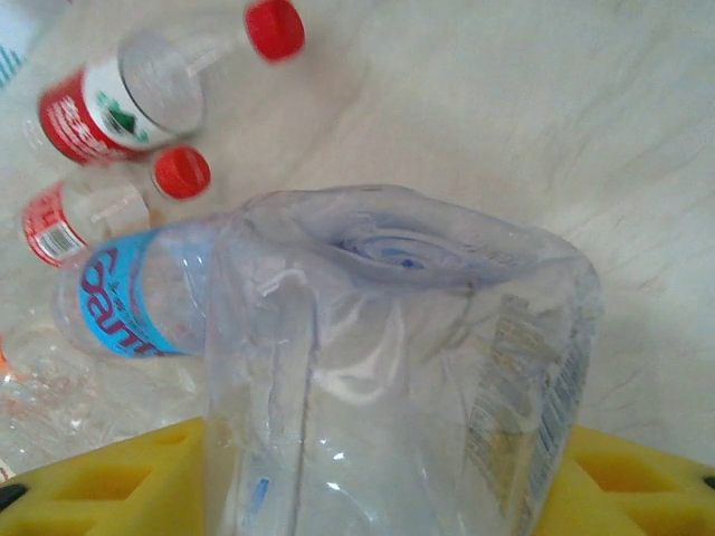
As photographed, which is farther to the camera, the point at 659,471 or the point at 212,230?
the point at 212,230

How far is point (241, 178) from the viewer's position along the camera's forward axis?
0.279 m

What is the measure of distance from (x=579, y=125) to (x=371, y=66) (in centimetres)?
11.6

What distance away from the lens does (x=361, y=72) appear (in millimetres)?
247

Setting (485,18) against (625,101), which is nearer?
(625,101)

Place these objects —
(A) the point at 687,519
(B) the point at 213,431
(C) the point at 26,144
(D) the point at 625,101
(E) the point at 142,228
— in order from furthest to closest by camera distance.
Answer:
1. (C) the point at 26,144
2. (E) the point at 142,228
3. (D) the point at 625,101
4. (B) the point at 213,431
5. (A) the point at 687,519

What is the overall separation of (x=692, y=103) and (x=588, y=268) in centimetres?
7.4

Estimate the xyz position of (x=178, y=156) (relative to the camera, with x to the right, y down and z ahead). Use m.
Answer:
(-0.099, -0.064, 0.250)

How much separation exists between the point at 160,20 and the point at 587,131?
340 millimetres

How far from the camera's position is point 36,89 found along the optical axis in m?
0.446

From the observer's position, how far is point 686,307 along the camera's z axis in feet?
0.521

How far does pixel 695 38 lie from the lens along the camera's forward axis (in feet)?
0.561

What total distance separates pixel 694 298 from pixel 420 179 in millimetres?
122

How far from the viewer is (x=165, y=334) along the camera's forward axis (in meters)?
0.208

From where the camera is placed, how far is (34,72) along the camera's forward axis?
454mm

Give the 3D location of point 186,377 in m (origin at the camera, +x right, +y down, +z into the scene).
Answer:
(-0.105, 0.068, 0.275)

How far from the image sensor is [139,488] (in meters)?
0.063

